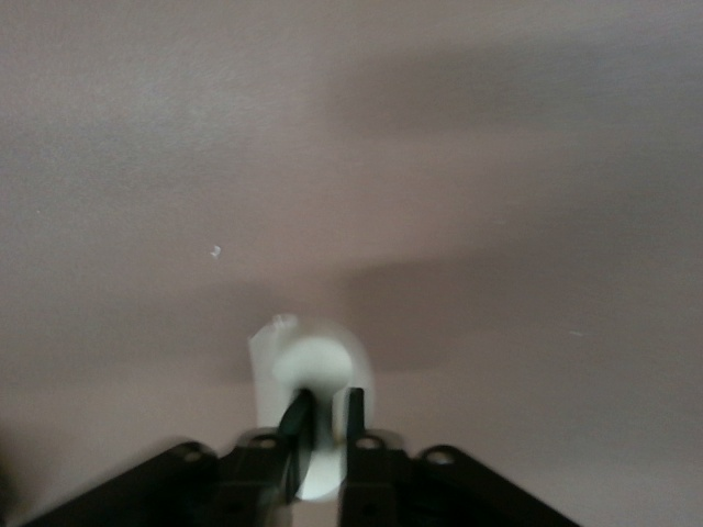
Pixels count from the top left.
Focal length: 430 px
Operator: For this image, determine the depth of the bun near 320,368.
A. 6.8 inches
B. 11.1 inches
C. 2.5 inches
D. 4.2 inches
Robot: A. 6.8 inches
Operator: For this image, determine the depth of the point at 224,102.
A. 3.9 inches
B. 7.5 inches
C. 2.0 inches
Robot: B. 7.5 inches
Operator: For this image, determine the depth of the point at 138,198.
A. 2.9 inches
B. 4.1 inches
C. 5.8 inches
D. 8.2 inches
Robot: D. 8.2 inches
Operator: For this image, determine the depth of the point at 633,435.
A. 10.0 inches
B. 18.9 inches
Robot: A. 10.0 inches
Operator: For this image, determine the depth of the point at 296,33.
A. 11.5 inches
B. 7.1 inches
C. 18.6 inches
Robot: B. 7.1 inches
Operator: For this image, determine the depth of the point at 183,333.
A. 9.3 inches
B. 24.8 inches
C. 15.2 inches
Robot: A. 9.3 inches
